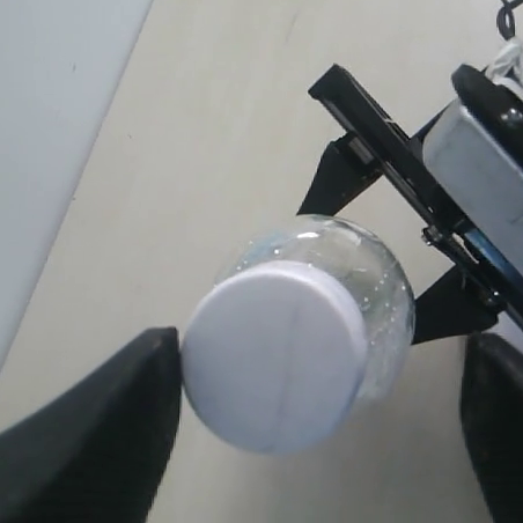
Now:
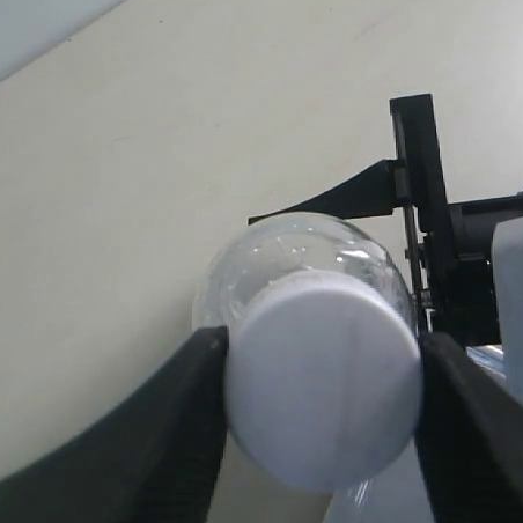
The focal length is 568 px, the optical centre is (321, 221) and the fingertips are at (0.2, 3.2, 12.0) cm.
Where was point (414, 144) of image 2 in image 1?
[351, 112]
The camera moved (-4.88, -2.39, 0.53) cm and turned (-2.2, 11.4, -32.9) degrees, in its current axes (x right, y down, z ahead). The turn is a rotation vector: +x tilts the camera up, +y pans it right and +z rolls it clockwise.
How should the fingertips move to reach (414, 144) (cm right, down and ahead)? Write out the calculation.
In image 1: (351, 112)
Lens distortion: small
Corrected for the turn = (351, 112) rotated by (2.2, -11.4, 32.9) degrees = (305, 93)
Parallax in x = 305 - 414 = -109 px
Pixels from centre = 305 - 321 = -16 px
Depth = (focal length × move right - pixels from centre × move ahead) / parallax = (568 × (-4.88) - (-16) × 0.53) / (-109) = (-2771.84 - (-8.48)) / (-109) = -2763.36 / (-109) = 25.4 cm
Right of the camera = (x - centre x) × depth / focal length = (414 - 321) × 25.4 / 568 = 4.2 cm
Down from the camera = (y - centre y) × depth / focal length = (144 - 221) × 25.4 / 568 = -3.4 cm
From the fingertips = (right, down, depth) - fingertips = (4.2, -3.4, 25.4) - (0.2, 3.2, 12.0) = (4.0, -6.6, 13.4) cm
Between the fingers? no
